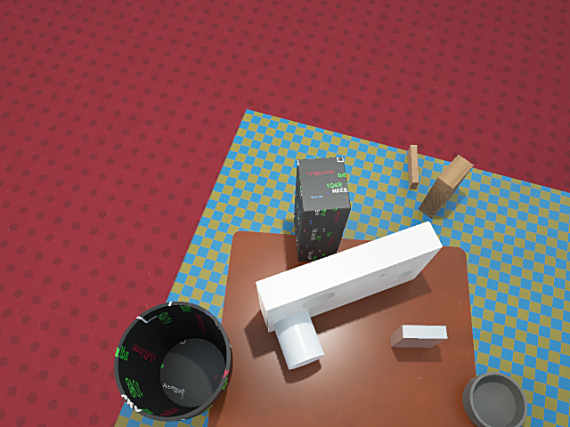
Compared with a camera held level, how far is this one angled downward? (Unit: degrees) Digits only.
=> 66
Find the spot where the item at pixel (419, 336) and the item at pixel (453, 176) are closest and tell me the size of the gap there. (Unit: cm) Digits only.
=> 14.1
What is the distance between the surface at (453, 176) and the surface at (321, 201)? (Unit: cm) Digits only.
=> 17.1
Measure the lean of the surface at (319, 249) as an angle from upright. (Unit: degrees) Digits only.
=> 0
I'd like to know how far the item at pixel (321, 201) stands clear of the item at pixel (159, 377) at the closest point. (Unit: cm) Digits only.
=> 11.7
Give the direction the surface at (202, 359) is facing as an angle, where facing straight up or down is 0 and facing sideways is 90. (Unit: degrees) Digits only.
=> 0
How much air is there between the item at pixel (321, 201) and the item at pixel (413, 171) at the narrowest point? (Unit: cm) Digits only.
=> 10.8
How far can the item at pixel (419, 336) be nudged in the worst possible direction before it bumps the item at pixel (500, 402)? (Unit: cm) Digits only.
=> 4.9
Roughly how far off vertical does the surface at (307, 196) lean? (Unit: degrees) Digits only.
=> 90
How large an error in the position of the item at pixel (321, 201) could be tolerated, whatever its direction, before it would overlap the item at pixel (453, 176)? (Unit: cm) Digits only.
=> 11.0
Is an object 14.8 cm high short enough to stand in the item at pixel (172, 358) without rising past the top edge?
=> nope
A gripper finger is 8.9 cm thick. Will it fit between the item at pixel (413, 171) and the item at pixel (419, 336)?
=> yep
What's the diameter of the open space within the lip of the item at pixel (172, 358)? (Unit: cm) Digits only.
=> 9.2
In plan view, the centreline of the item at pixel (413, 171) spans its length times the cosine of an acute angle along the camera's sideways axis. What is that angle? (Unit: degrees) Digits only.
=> 86
